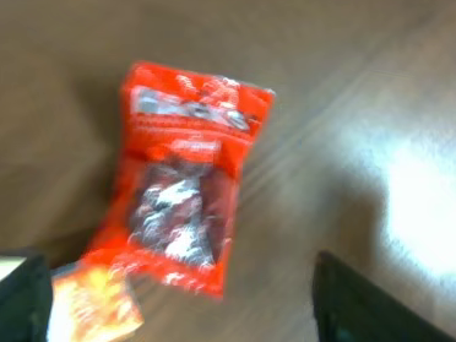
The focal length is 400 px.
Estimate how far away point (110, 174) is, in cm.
31.3
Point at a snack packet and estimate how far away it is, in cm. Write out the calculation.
Location: (196, 114)
Endpoints: (151, 274), (202, 75)
Apparent size = sqrt((202 - 151)^2 + (274 - 75)^2) = 205 px
Physical size: about 14.8 cm
Depth = focal length * physical size / apparent size = 400 * 14.8 / 205 = 28.9 cm
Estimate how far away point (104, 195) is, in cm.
31.0
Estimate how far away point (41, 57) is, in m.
0.312
